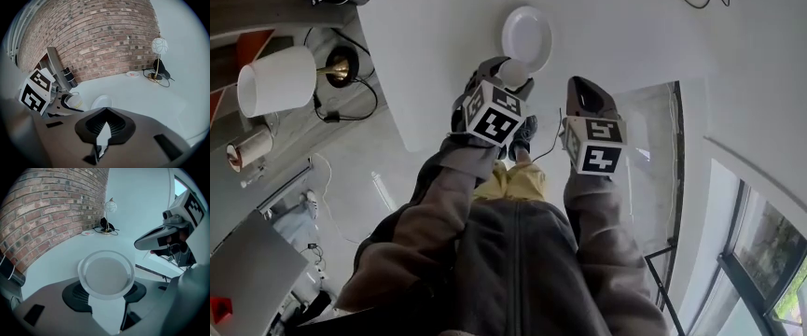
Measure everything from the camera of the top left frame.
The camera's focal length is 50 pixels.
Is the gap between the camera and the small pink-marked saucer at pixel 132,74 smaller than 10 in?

No

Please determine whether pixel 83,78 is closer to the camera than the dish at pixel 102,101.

No

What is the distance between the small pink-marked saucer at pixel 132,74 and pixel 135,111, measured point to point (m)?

About 0.413 m

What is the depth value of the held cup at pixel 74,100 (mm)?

About 130 mm

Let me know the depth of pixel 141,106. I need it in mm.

About 229 mm

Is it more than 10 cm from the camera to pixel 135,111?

Yes

